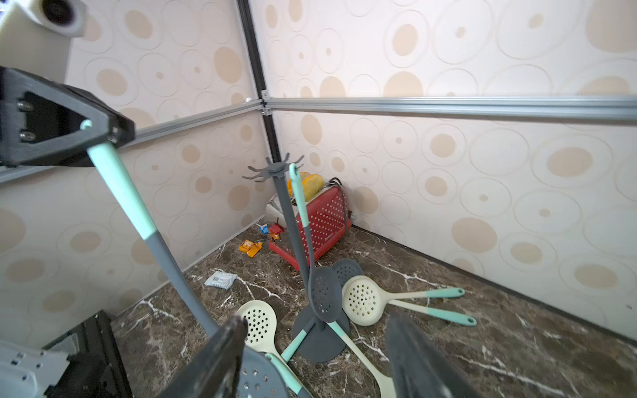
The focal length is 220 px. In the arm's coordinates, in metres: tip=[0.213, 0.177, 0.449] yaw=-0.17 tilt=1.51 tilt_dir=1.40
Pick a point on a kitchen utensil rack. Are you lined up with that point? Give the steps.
Kitchen utensil rack: pixel (275, 169)
Where the gripper would land if lowered vertically: below the picture
Offset right in the picture ≈ -0.070 m
Offset up in the picture ≈ 0.256 m
Picture right, in the arm's axes = (cos(yaw), sin(yaw)) = (cos(-0.17), sin(-0.17)) = (0.986, -0.169)
Picture up, in the arm's axes = (-sin(yaw), cos(yaw)) = (0.169, 0.986)
Move = offset right × picture right + offset up × picture up = -0.070 × (0.986, -0.169) + 0.256 × (0.169, 0.986) = (-0.026, 0.264) m
Target = tip + move = (0.213, 0.177) + (-0.026, 0.264) = (0.187, 0.441) m
Distance to move = √((-0.026)² + 0.264²) = 0.265 m
Lined up (within 0.02 m)? 0.265 ≥ 0.02, so no
